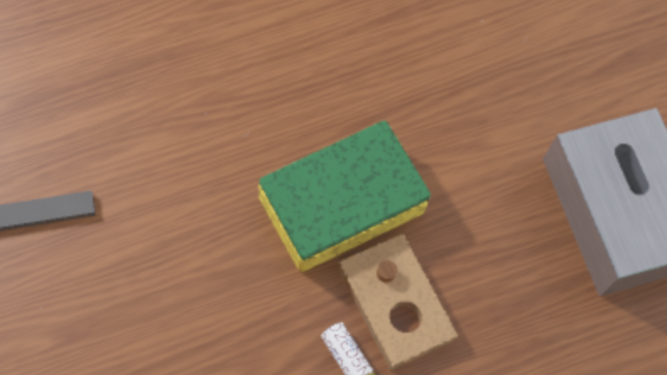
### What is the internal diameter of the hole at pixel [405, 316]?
2 centimeters

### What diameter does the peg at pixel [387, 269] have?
1 centimeter

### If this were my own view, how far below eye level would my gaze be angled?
67 degrees

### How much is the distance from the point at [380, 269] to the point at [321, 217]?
5 centimeters

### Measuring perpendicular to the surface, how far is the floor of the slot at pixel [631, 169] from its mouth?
2 centimeters

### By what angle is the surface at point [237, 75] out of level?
0 degrees

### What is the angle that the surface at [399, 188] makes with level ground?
0 degrees

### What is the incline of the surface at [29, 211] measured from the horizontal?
1 degree

